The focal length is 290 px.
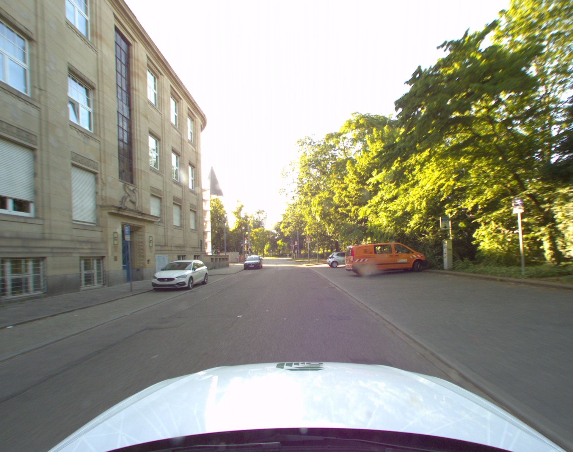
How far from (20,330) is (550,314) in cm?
1178

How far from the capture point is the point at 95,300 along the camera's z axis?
1077cm

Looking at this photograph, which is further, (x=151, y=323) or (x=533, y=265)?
(x=533, y=265)

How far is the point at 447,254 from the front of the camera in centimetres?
1556

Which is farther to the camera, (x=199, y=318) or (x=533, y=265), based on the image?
(x=533, y=265)

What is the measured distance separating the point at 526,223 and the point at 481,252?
218cm

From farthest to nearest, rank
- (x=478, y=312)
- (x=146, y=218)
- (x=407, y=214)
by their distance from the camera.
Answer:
(x=407, y=214) > (x=146, y=218) > (x=478, y=312)

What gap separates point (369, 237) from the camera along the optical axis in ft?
89.0

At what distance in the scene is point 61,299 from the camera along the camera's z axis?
1094 cm

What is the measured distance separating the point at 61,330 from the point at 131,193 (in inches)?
483

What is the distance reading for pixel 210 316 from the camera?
7.30 meters

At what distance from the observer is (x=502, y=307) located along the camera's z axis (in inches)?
257

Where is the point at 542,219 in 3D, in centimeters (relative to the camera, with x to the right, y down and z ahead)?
(1020, -25, 1122)

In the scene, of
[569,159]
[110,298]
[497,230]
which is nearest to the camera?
[569,159]

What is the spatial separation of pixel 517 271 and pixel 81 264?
18.8 meters

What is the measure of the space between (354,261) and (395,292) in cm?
726

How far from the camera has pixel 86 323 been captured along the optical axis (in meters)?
7.38

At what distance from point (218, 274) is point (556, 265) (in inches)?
834

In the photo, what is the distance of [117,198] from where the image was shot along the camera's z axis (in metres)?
16.5

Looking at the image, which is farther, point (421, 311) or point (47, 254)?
point (47, 254)

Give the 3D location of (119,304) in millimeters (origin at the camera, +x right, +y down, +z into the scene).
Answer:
(-5945, 2806, 10321)

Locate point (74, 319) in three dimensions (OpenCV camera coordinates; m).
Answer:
(-5.71, 2.53, 7.79)

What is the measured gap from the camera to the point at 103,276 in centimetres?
1463
